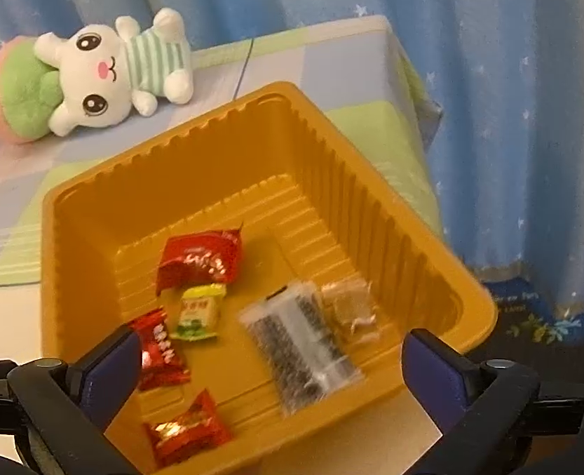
please estimate depth for the spot at pixel 408,215
Tell me briefly. About 26.4 cm.
How much distance separates the camera from the spot at pixel 385,75? Tell me briefly. Close to 51.0 cm.
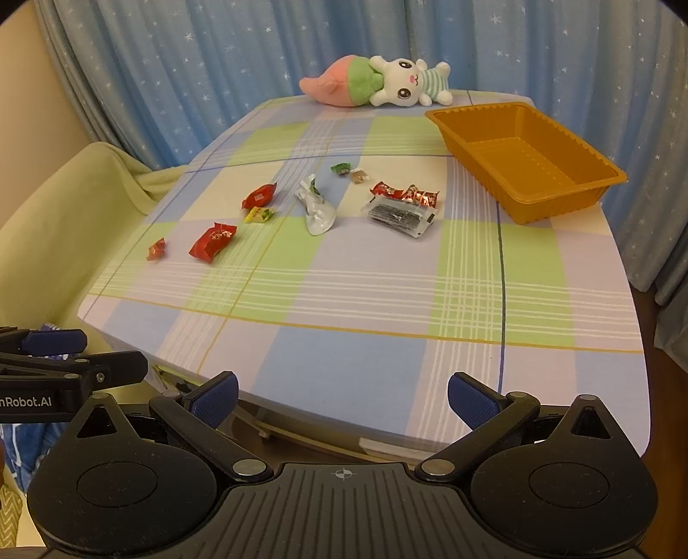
please estimate depth for the spot at pixel 238,318
Tell me briefly. About 34.9 cm.
How much distance separates the camera from the spot at pixel 367,417? Tell me briefly. Close to 25.7 cm.
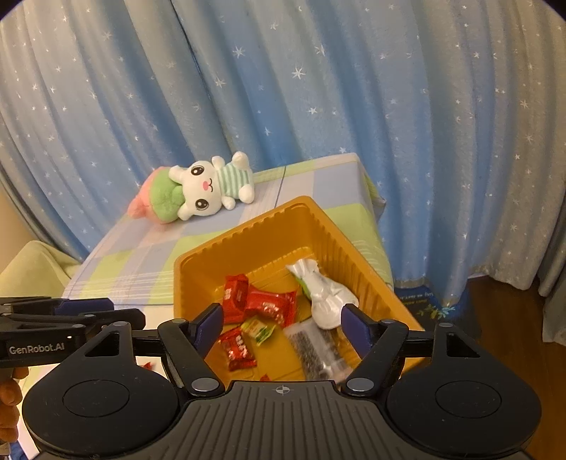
please estimate depth for the spot at pixel 441,53
Tell me briefly. About 40.9 cm.
How much distance separates the camera from the spot at pixel 298,248? Tell me briefly. Close to 38.9 cm.
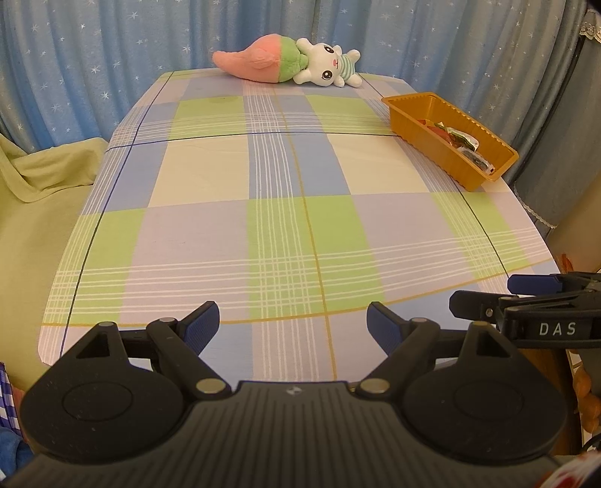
please estimate depth for the spot at pixel 347,100
Tell me briefly. About 61.6 cm.
How much distance separates the camera from the spot at pixel 171,153? Tell me briefly. Close to 43.7 cm.
